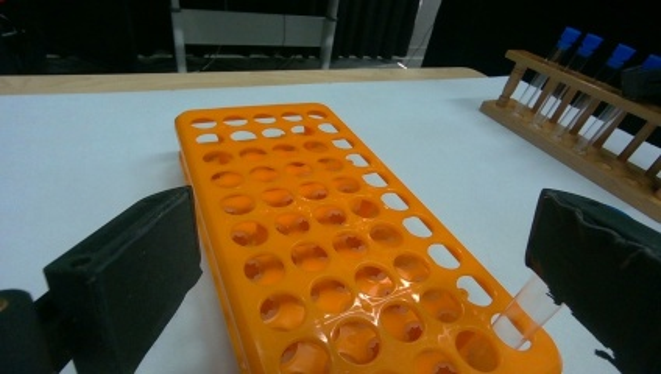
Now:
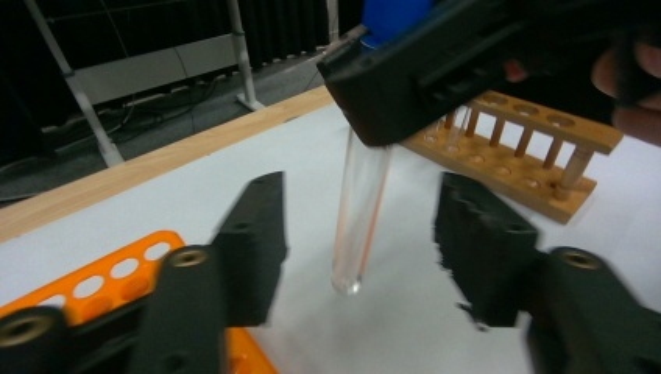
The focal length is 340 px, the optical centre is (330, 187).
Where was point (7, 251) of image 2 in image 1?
[165, 97]
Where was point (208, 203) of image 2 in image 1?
hidden
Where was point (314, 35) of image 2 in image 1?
[394, 43]
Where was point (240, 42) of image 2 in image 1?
[330, 28]
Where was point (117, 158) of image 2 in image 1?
hidden
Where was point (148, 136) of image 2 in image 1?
hidden
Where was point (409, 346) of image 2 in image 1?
[512, 257]
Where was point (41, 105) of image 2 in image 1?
[137, 33]
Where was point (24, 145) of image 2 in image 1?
[117, 61]
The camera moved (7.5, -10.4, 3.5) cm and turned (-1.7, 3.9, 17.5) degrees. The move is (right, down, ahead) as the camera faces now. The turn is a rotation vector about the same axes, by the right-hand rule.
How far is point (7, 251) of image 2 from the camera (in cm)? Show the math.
Match in image 1: (165, 97)
Lens distortion: small
With the camera's turn undone = (165, 97) rotated by (1.7, -3.9, -17.5) degrees = (112, 143)
Shift in y = 143 - 251 = -108 px
Pixels from centre = 143 - 187 = -44 px
Depth = (focal length × move down - pixels from centre × move ahead) / shift = (340 × (-10.4) - (-44) × 3.5) / (-108) = (-3536 - (-154)) / (-108) = -3382 / (-108) = 31.3 cm
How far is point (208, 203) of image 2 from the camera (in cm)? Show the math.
Match in image 1: hidden, so can't triangulate
Estimated depth ≈ 35.1 cm
